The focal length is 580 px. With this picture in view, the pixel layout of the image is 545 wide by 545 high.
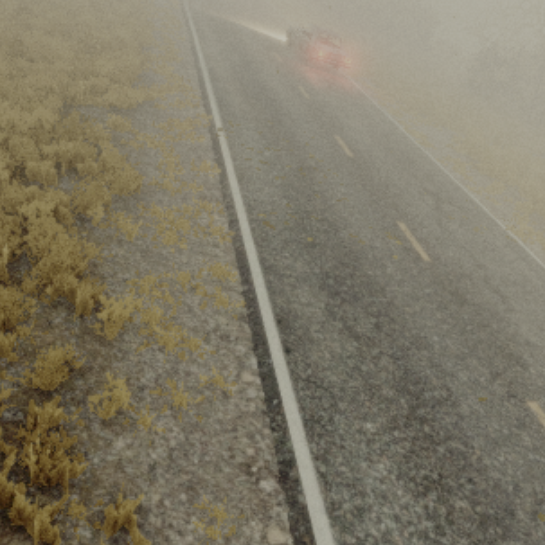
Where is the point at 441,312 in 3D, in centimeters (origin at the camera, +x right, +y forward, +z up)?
(268, 978, -59)

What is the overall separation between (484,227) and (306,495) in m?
10.1

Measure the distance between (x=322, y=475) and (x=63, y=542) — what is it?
8.56 feet

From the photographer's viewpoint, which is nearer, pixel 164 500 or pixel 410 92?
pixel 164 500

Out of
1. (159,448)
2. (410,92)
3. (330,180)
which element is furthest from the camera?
(410,92)

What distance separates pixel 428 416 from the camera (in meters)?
7.47

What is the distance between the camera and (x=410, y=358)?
8368 mm

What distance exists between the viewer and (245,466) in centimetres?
609

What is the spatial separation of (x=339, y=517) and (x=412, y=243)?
6937mm

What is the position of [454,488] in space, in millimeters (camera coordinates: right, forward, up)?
(1885, 6624, -2253)

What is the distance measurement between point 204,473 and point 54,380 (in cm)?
176

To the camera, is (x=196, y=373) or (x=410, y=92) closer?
(x=196, y=373)

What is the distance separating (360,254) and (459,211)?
5.18 meters

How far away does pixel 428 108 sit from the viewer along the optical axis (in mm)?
24794

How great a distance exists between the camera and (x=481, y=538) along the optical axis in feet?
20.3

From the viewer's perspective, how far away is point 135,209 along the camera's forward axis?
31.6 feet

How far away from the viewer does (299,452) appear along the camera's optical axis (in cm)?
633

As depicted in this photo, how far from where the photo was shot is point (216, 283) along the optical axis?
8.64 metres

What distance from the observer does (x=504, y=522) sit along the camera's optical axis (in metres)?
6.47

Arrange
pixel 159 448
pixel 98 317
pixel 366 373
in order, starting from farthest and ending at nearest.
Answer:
pixel 366 373, pixel 98 317, pixel 159 448

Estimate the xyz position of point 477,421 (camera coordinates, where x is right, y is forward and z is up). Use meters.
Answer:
(2.50, 7.71, -1.81)
